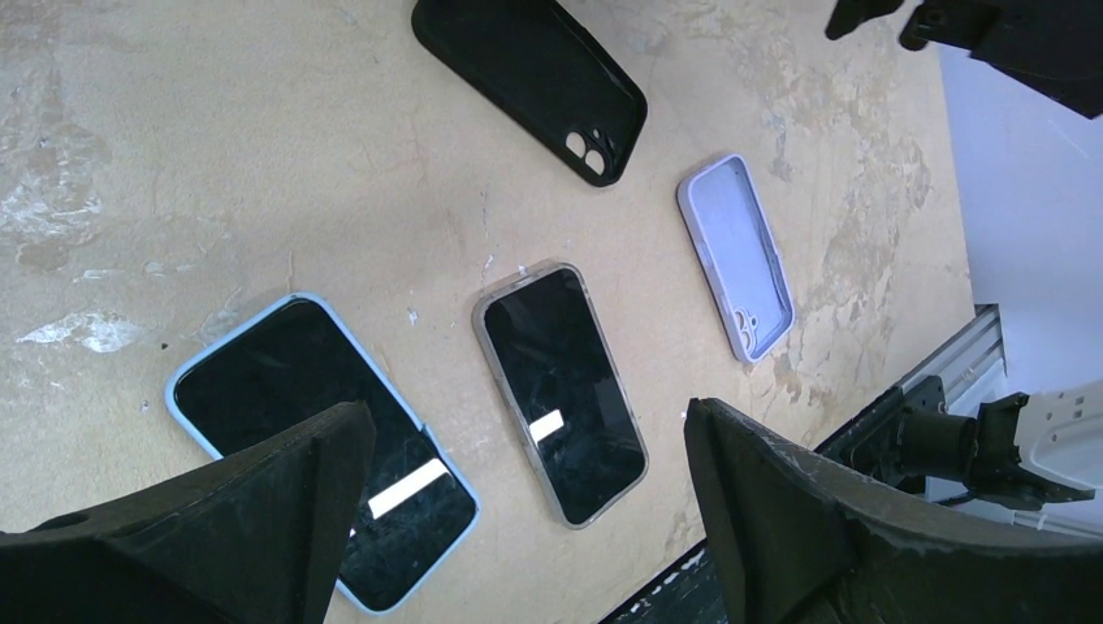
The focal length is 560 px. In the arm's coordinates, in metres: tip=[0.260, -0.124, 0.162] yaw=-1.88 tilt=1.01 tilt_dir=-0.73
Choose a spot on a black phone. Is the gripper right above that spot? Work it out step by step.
Black phone: at (537, 330)
Where the gripper would land: (378, 382)
Gap right in the picture ≈ 0.090 m
Gap up in the picture ≈ 0.026 m
Picture right, in the arm's axes = (cos(yaw), sin(yaw)) = (cos(-1.88), sin(-1.88)) = (-0.304, -0.953)
Picture up, in the arm's axes = (-sin(yaw), cos(yaw)) = (0.953, -0.304)
Move = gap right × picture right + gap up × picture up = 0.090 × (-0.304, -0.953) + 0.026 × (0.953, -0.304) = (-0.003, -0.094) m
Goal = tip + move = (0.260, -0.124) + (-0.003, -0.094) = (0.257, -0.218) m
Distance to move = √((-0.003)² + (-0.094)²) = 0.094 m
Lined up (within 0.02 m)? 0.094 ≥ 0.02, so no
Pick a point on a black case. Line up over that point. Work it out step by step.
Black case: at (515, 44)
Where the gripper would land: (378, 382)
Gap right in the picture ≈ 0.074 m
Gap up in the picture ≈ 0.189 m
Picture right, in the arm's axes = (cos(yaw), sin(yaw)) = (cos(-1.88), sin(-1.88)) = (-0.304, -0.953)
Picture up, in the arm's axes = (-sin(yaw), cos(yaw)) = (0.953, -0.304)
Move = gap right × picture right + gap up × picture up = 0.074 × (-0.304, -0.953) + 0.189 × (0.953, -0.304) = (0.158, -0.128) m
Goal = tip + move = (0.260, -0.124) + (0.158, -0.128) = (0.418, -0.252) m
Distance to move = √(0.158² + (-0.128)²) = 0.203 m
Lined up already (within 0.02 m)? 0.203 ≥ 0.02, so no
